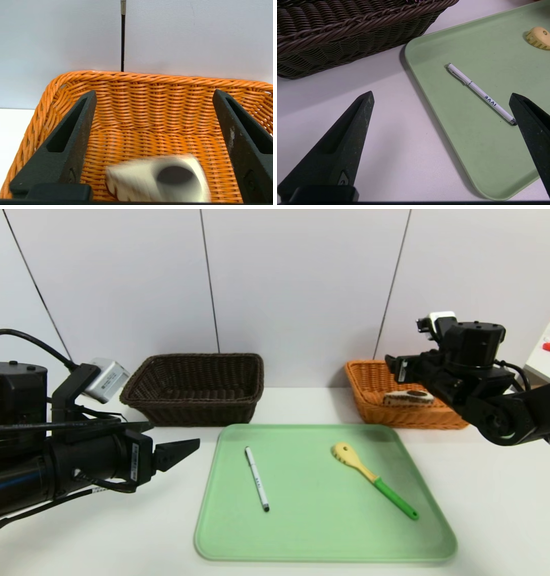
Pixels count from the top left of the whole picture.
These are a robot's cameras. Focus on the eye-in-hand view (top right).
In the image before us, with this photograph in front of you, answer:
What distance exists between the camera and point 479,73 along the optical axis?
29.9 cm

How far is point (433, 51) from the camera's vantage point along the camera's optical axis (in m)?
0.311

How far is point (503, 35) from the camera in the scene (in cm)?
33.7

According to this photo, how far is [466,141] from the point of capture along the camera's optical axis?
0.824 feet

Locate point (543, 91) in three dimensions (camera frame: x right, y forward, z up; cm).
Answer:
(21.8, 29.0, 1.8)

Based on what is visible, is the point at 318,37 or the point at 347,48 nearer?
the point at 318,37

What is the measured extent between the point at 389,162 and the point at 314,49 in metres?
0.161

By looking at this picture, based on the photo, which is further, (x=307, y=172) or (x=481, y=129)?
(x=481, y=129)

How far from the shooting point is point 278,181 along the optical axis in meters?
0.225

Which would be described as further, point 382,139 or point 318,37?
point 382,139

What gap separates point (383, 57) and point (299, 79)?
0.126m

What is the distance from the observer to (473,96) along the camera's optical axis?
28.1 centimetres

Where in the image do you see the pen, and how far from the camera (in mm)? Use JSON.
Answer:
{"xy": [480, 93], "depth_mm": 275}

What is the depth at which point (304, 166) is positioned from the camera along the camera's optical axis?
71 millimetres

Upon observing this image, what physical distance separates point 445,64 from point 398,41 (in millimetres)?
86

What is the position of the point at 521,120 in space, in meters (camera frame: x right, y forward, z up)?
(0.064, 0.104, -0.011)

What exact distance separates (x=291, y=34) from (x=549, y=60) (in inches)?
15.45

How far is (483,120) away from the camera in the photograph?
0.265 m
